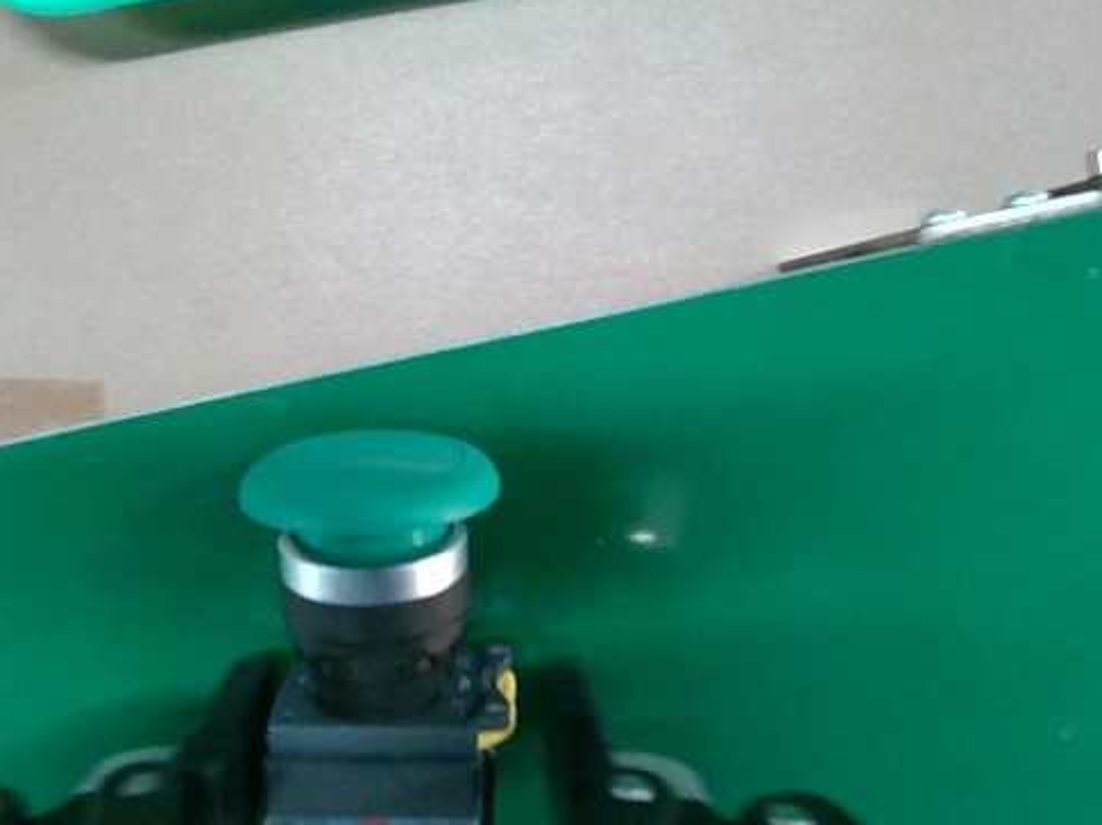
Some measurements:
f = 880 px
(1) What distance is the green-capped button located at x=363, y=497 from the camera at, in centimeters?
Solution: Somewhere near 12.7 centimeters.
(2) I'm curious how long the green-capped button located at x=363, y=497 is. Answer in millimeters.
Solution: Around 38 millimeters long.
